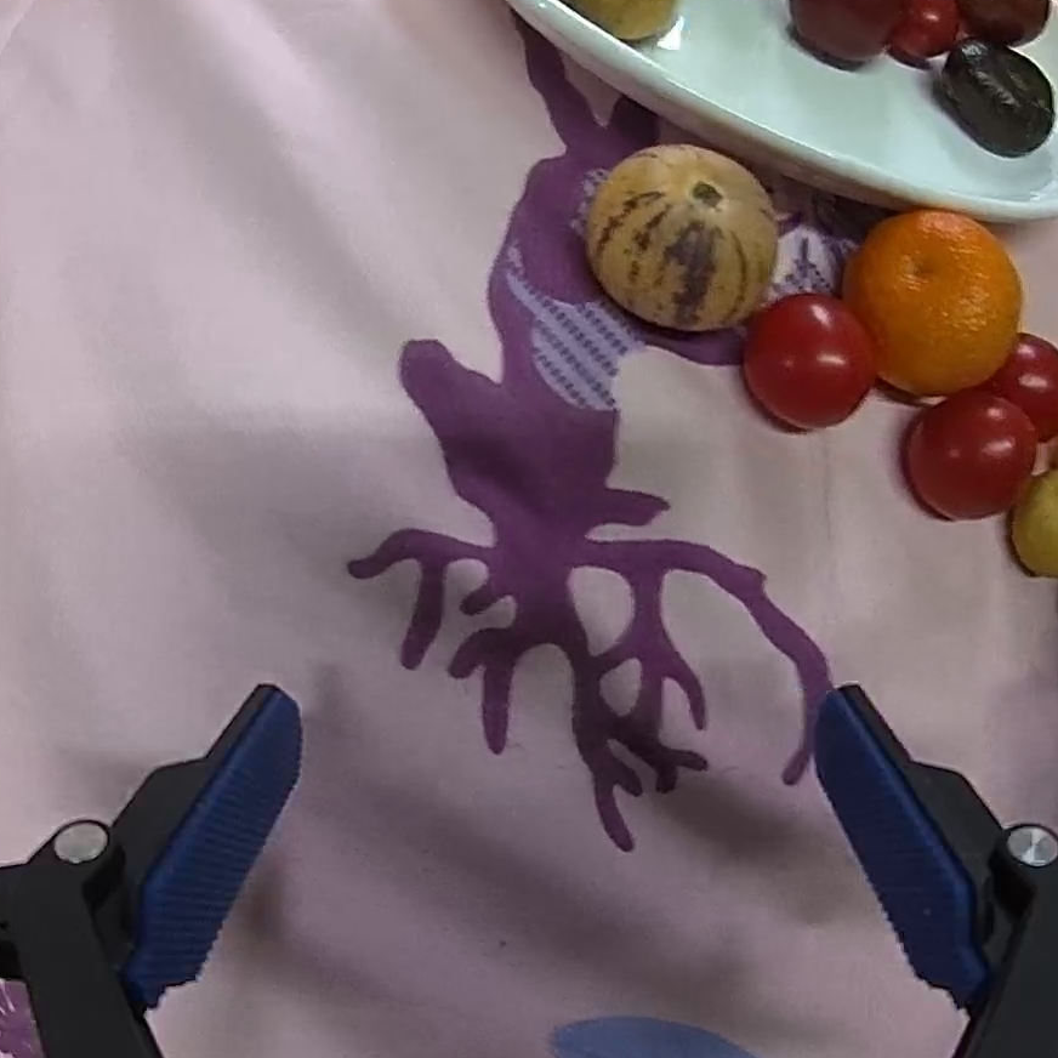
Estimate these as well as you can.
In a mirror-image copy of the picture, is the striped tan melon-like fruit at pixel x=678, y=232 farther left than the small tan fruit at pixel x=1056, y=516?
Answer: no
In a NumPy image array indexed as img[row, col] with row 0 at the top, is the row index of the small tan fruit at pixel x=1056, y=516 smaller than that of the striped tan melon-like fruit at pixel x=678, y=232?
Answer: no
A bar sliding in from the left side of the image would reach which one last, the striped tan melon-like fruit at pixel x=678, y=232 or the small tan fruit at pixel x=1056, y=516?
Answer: the small tan fruit
